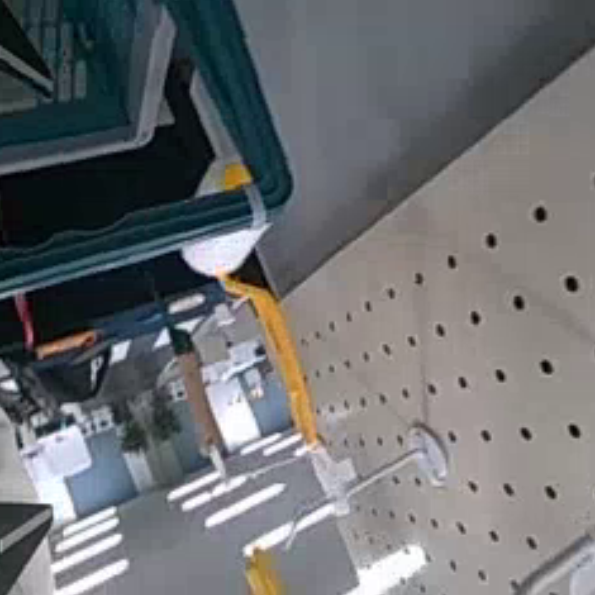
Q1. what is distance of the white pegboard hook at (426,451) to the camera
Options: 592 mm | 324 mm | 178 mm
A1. 324 mm

